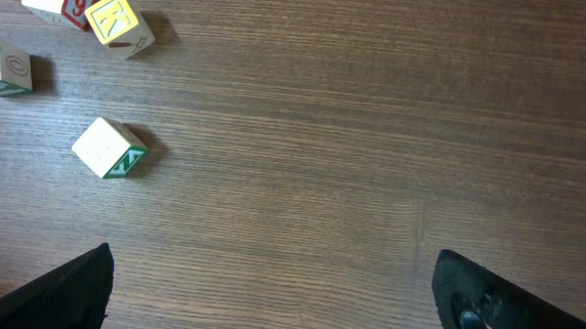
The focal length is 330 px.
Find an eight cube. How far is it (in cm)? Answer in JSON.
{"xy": [109, 149], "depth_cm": 21.8}
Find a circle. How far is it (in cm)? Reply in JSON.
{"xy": [15, 64], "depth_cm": 24.1}
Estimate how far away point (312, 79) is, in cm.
24.9
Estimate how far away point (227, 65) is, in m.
0.252
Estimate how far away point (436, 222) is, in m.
0.235
